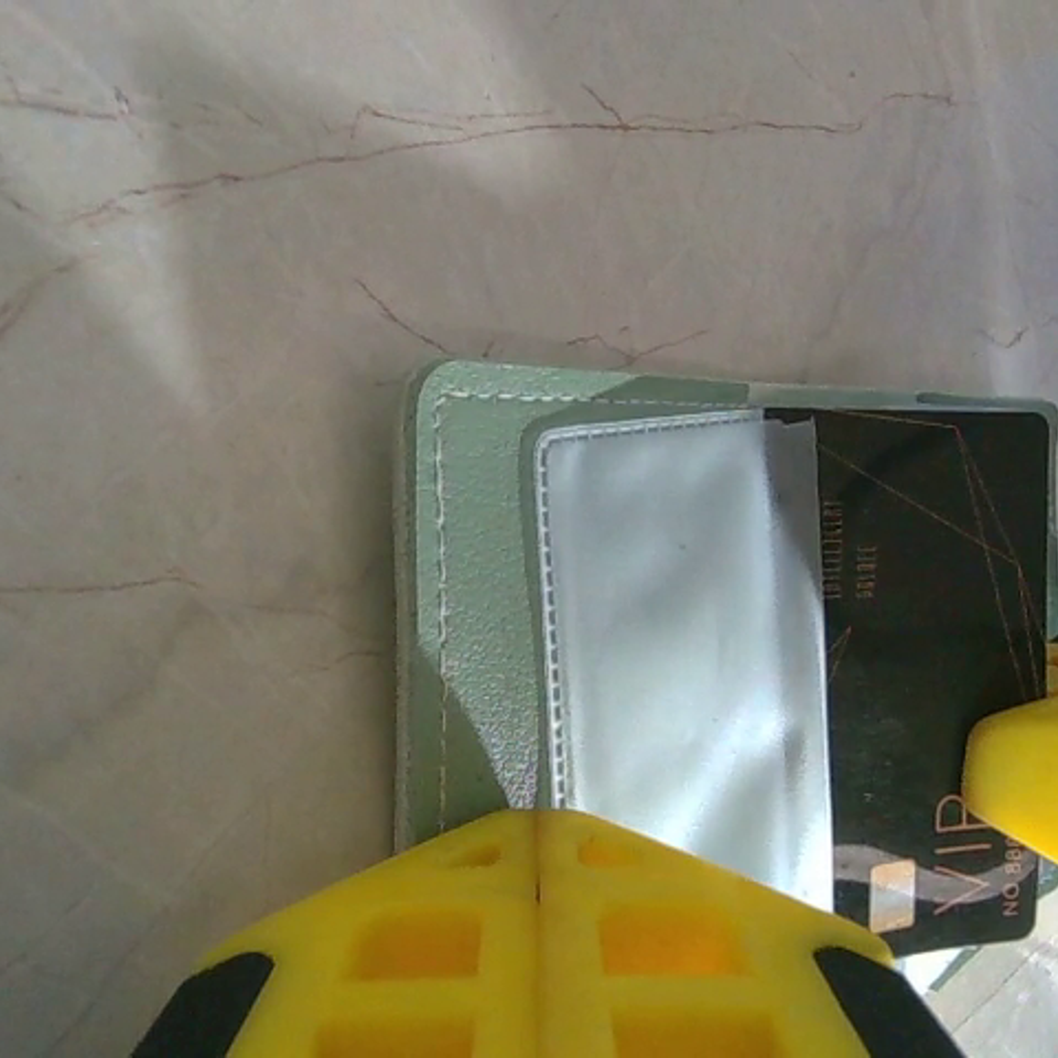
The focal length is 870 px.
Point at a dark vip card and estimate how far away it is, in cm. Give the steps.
Pixel: (940, 596)
Edges: (907, 411), (907, 953)
Span in the image = 953 − 411 = 542 px
Real span ≈ 8.6 cm
Distance from the camera = focal length × real span ÷ span in the image = 870 × 8.6 ÷ 542 = 13.8 cm
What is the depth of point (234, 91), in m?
0.077
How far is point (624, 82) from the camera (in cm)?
10.9
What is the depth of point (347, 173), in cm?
8.4
